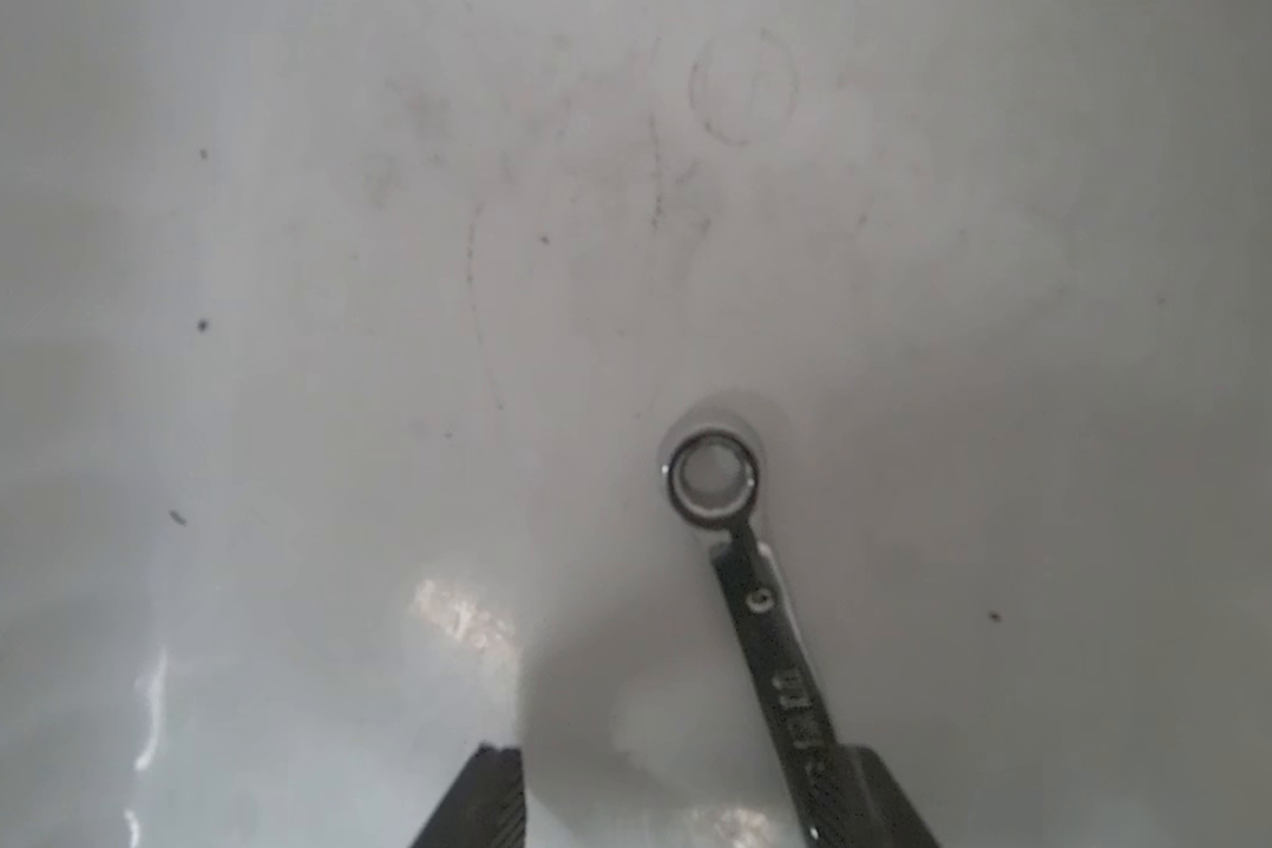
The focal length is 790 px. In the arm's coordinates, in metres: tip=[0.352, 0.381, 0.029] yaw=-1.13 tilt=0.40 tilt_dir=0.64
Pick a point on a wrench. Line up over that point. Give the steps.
Wrench: at (766, 623)
Spot straight below the gripper: (689, 726)
Offset right in the picture ≈ 0.010 m
Offset up in the picture ≈ 0.014 m
Picture right, in the arm's axes = (cos(yaw), sin(yaw)) = (cos(-1.13), sin(-1.13)) = (0.427, -0.904)
Picture up, in the arm's axes = (-sin(yaw), cos(yaw)) = (0.904, 0.427)
Move = offset right × picture right + offset up × picture up = 0.010 × (0.427, -0.904) + 0.014 × (0.904, 0.427) = (0.017, -0.003) m
New position = tip + move = (0.352, 0.381) + (0.017, -0.003) = (0.369, 0.378) m
Length of the move = √(0.017² + (-0.003)²) = 0.017 m
Lined up to begin with (within 0.02 m)? 0.017 < 0.02, so yes
